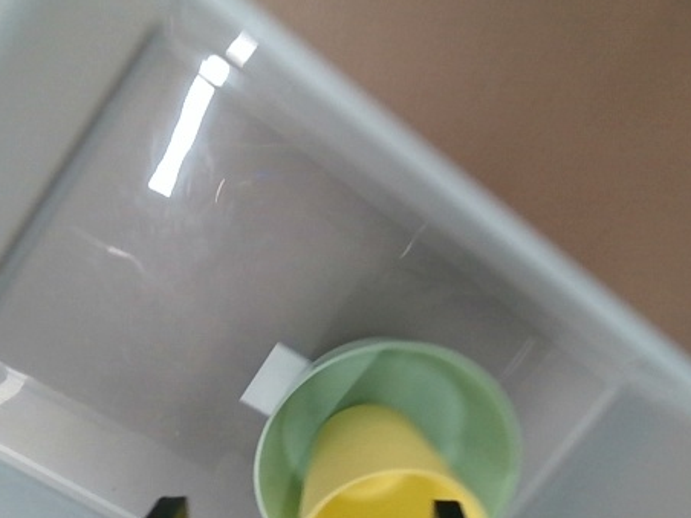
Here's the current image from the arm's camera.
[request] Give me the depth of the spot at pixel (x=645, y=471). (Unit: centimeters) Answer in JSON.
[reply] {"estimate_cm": 27.7}
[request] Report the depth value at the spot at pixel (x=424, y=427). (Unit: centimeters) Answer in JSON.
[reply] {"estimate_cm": 30.4}
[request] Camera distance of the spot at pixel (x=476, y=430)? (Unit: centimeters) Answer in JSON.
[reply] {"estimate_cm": 29.1}
